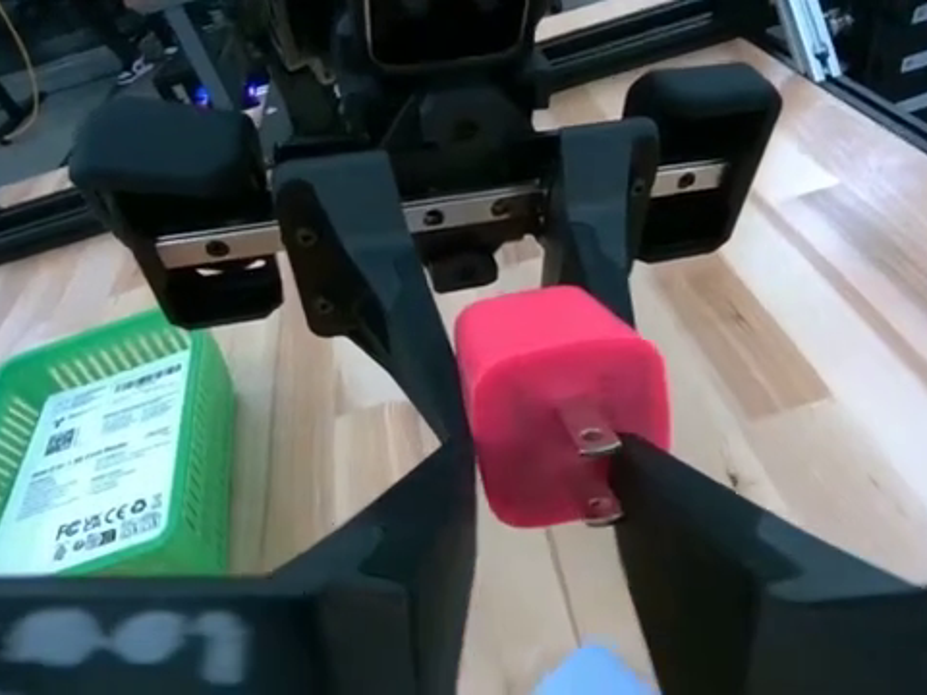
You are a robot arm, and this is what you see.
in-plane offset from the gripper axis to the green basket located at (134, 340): Left by 19.9 centimetres, down by 5.0 centimetres
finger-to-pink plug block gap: 1.7 centimetres
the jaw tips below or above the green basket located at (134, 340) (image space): Below
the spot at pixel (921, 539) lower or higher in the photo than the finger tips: Lower
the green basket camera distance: 32.6 centimetres
